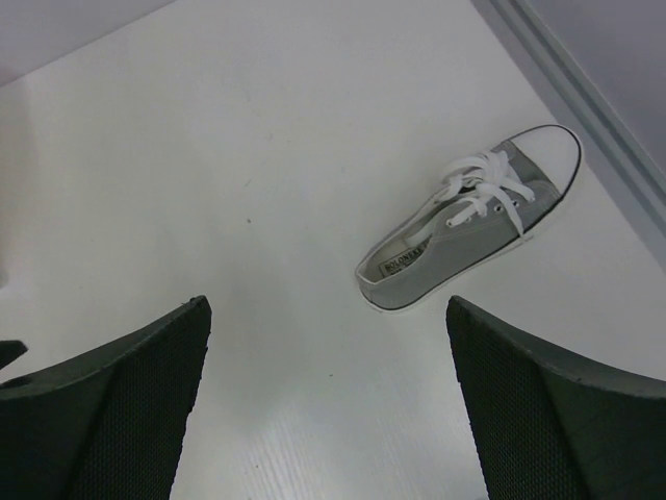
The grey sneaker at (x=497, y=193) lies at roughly 33.3 centimetres from the camera.
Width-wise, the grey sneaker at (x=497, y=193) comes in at 9.2 centimetres.
